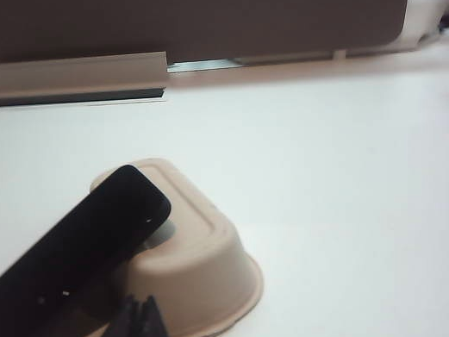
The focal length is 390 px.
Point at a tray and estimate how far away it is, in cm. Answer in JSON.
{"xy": [200, 265], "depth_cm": 25.7}
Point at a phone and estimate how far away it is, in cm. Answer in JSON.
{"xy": [71, 270], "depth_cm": 26.8}
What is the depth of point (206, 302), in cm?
26.1
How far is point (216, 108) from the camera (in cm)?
61.3
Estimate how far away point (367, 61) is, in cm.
73.0
